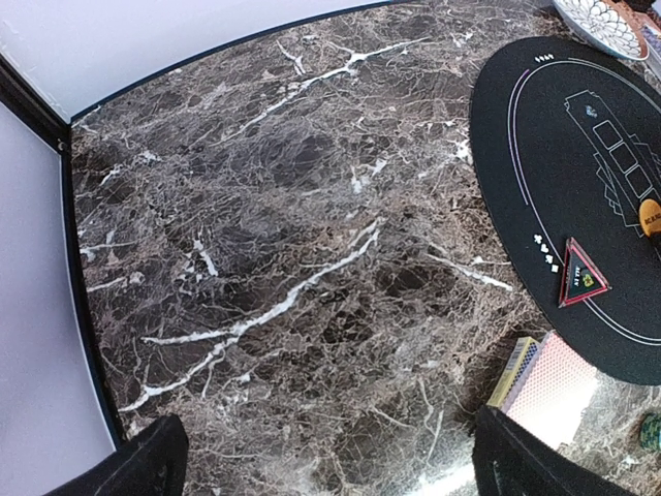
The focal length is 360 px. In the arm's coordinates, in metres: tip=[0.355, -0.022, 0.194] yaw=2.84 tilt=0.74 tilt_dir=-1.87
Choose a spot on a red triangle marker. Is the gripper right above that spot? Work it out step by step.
Red triangle marker: at (584, 281)
Going straight down, the gripper lands at: (329, 391)
Gap right in the picture ≈ 0.248 m
Gap up in the picture ≈ 0.077 m
Picture right, in the arm's axes = (cos(yaw), sin(yaw)) = (cos(2.84), sin(2.84)) = (-0.955, 0.297)
Picture up, in the arm's axes = (-sin(yaw), cos(yaw)) = (-0.297, -0.955)
Move = gap right * picture right + gap up * picture up = 0.248 * (-0.955, 0.297) + 0.077 * (-0.297, -0.955) = (-0.260, 0.000) m
Target = tip + move = (0.355, -0.022) + (-0.260, 0.000) = (0.095, -0.022) m
Distance to move = sqrt((-0.260)^2 + 0.000^2) = 0.260 m
Lined up (within 0.02 m)? 0.260 >= 0.02, so no
